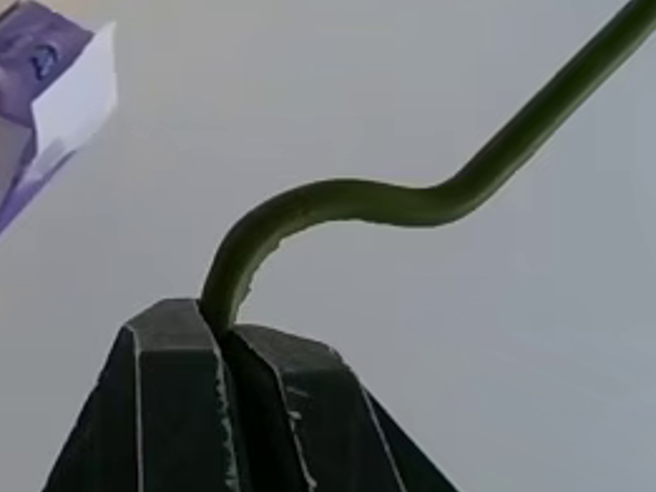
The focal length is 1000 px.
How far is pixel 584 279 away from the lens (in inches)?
27.88

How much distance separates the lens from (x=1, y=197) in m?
0.50

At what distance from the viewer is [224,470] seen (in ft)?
0.22

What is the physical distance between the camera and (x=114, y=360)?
3.05 inches

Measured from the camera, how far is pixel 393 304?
69.5cm

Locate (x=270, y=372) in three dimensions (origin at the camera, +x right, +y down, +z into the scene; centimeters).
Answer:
(-0.4, 1.0, 7.7)

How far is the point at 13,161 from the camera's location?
1.594 ft

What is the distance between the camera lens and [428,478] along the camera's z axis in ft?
0.23

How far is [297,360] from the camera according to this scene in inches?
3.08

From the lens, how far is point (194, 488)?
0.210 feet

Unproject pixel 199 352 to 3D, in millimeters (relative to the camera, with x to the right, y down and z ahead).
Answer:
(-10, 8, 77)

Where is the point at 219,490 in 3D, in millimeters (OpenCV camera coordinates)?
(-7, 16, 64)
